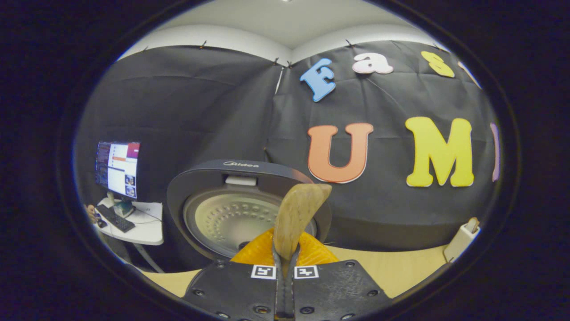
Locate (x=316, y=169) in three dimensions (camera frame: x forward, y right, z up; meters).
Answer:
(0.733, 0.172, 0.026)

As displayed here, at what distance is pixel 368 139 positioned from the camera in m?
0.558

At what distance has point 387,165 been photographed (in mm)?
493

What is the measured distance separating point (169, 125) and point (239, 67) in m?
0.684

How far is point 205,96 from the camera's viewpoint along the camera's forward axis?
77.7cm

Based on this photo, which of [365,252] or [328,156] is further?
[328,156]

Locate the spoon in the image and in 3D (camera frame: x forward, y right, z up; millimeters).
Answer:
[298, 216], at (91, 10, -31)

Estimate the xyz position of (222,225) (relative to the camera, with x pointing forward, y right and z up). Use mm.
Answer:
(187, -87, -84)

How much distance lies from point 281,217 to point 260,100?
1054 mm

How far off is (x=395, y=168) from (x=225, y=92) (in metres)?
1.099

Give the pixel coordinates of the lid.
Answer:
[240, 216]

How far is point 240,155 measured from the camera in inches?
34.90

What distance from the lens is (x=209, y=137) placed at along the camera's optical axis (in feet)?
2.794

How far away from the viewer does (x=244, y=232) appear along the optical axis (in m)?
0.195

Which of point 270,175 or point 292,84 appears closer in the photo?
point 270,175

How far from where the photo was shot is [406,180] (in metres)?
0.428

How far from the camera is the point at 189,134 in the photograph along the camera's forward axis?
2.675 ft

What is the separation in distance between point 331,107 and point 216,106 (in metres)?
0.727

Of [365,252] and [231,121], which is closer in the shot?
[365,252]
